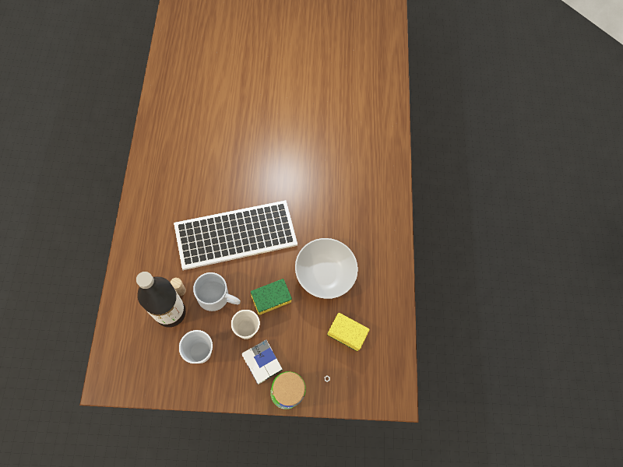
The z-distance from the camera to the mug at (212, 292) is 4.2 feet.
Looking through the camera, the box at (262, 362) is about 4.0 feet away.
Measured from the camera, the farther of the jar at (287, 390) and pixel (420, 248) is pixel (420, 248).
The real-world distance between the cup at (195, 347) and the jar at (287, 390) is approximately 0.9 feet.
The distance between the lens and the cup at (195, 347) is 4.1 feet.
Comparing how far pixel (226, 255) and pixel (105, 8) are from the camera, the nearer is pixel (226, 255).
Pixel (297, 257) is at a depth of 4.2 feet.
From the viewpoint, pixel (198, 419) is farther than pixel (258, 144) by approximately 0.9 feet.
